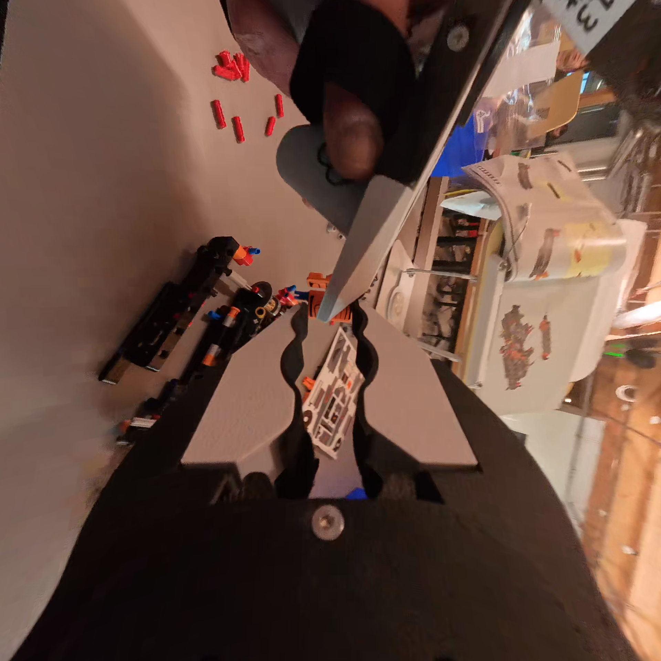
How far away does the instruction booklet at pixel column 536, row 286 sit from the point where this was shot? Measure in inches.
roughly 16.8 inches

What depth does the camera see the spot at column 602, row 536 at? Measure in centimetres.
roughly 453.6 centimetres

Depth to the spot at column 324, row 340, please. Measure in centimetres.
roughly 36.6 centimetres

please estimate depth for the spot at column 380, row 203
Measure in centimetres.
roughly 10.0 centimetres

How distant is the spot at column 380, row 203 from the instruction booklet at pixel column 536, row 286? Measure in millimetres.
roughly 444 millimetres

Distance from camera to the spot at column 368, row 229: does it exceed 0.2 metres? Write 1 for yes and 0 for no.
0

